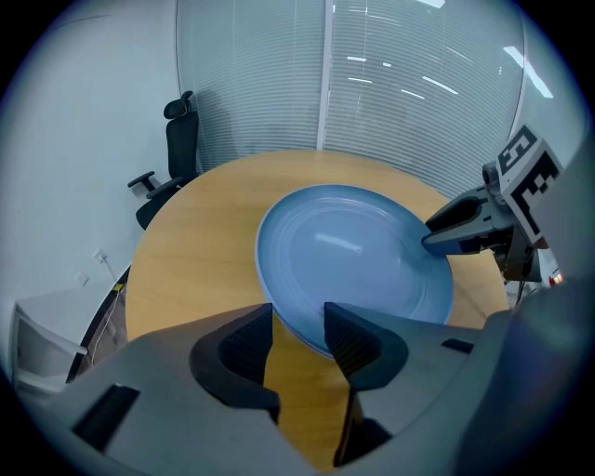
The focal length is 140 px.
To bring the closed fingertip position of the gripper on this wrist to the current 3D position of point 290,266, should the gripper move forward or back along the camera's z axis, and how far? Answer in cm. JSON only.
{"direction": "forward", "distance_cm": 2.5}

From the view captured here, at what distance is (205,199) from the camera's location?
1.012ft

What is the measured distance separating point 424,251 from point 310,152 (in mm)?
683

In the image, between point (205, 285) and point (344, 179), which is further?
point (344, 179)

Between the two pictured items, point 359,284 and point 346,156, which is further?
point 346,156

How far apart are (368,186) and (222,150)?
1.121 meters

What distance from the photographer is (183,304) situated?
0.141 metres

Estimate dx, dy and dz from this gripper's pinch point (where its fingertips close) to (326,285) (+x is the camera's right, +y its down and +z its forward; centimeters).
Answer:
(2.0, -0.5, 2.3)

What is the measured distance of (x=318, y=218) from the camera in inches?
6.76

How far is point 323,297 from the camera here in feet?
0.410

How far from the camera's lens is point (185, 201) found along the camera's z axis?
0.998ft

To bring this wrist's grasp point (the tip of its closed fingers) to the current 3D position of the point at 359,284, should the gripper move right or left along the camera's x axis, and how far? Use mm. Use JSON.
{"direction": "right", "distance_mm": 57}

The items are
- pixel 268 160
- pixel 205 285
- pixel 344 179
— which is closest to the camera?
pixel 205 285

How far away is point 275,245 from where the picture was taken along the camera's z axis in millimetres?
140

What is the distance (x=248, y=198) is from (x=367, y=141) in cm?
72.8

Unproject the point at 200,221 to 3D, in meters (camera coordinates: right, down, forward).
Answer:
(-0.198, -0.030, 0.250)

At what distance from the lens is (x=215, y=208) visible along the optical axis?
28.0 centimetres

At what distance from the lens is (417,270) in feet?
0.462

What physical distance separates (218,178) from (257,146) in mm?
625

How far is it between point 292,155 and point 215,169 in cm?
32.9

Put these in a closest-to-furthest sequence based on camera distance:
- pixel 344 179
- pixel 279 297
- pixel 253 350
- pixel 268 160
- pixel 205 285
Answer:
pixel 253 350
pixel 279 297
pixel 205 285
pixel 344 179
pixel 268 160

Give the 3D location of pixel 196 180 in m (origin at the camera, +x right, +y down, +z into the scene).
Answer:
(-0.341, -0.188, 0.393)

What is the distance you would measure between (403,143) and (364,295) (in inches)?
34.11

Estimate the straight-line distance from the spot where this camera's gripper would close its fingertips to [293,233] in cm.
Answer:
7.2

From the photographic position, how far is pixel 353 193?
191mm

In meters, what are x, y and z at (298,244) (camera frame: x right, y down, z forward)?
(0.001, 0.008, 0.150)

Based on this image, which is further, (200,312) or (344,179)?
(344,179)
